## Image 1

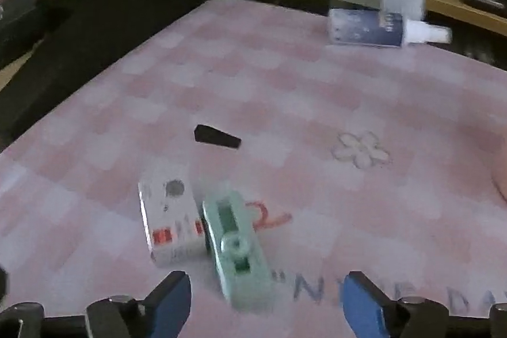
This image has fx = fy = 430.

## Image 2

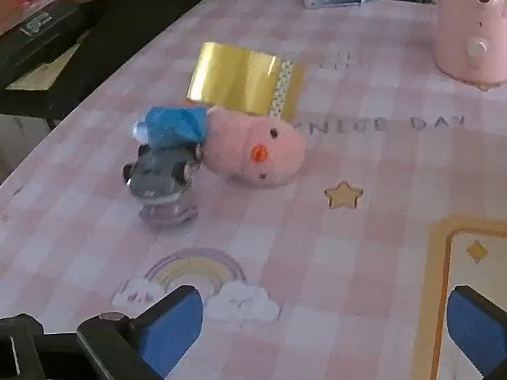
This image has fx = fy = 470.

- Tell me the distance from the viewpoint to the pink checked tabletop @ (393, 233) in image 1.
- roughly 24.1 cm
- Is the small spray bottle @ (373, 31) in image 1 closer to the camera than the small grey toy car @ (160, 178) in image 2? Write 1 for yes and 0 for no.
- 0
